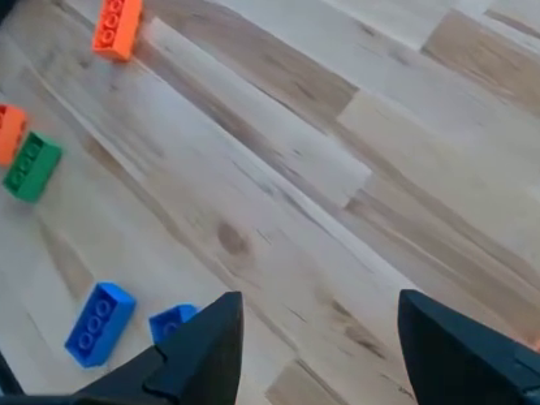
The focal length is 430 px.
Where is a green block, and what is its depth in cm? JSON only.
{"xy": [38, 155], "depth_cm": 41.8}
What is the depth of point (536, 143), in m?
0.267
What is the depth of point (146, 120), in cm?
39.8
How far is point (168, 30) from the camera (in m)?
0.407
